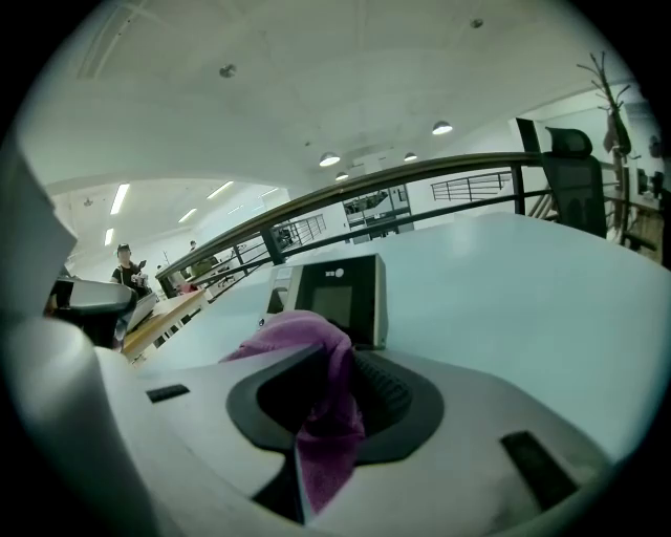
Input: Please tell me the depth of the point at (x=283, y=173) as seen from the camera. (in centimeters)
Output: Roughly 406.1 centimeters.
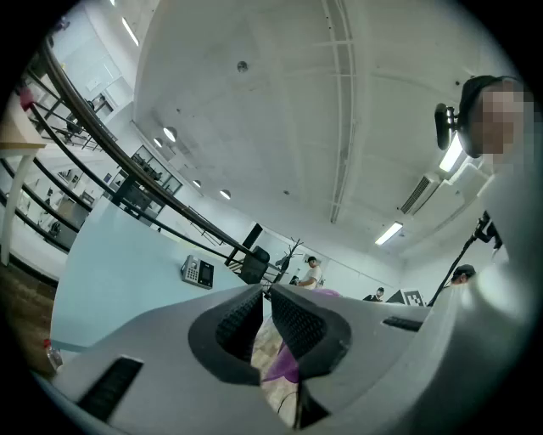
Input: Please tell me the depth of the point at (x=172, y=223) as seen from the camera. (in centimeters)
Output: Roughly 589.4 centimeters.
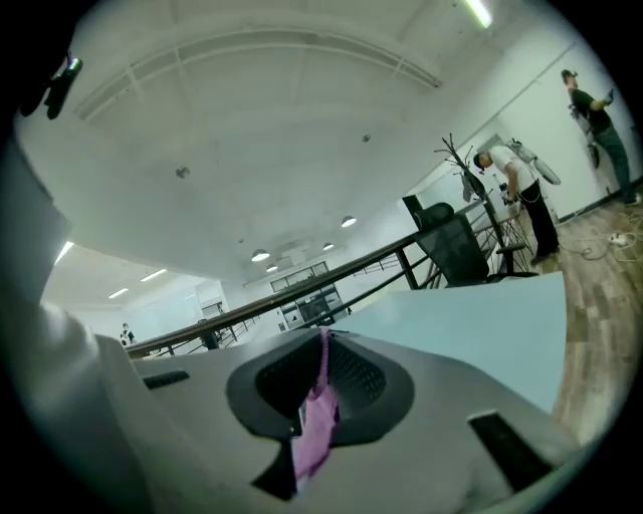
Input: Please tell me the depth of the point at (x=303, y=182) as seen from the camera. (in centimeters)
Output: Roughly 361.1 centimeters.
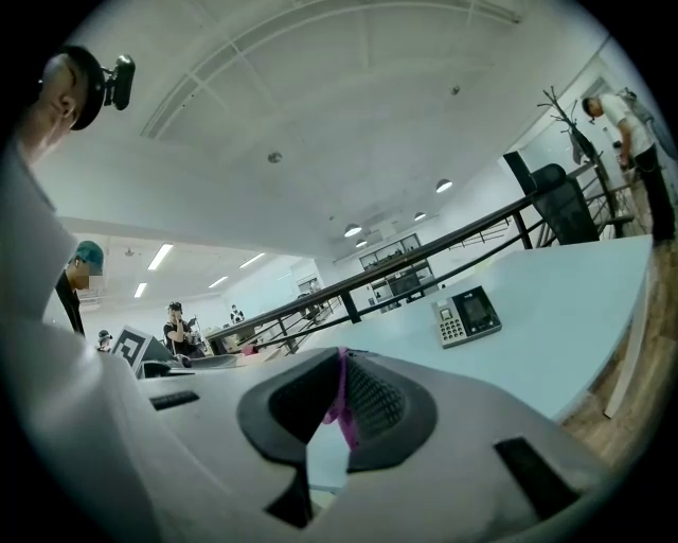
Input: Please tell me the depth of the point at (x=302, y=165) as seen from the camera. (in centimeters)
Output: Roughly 286.9 centimeters.
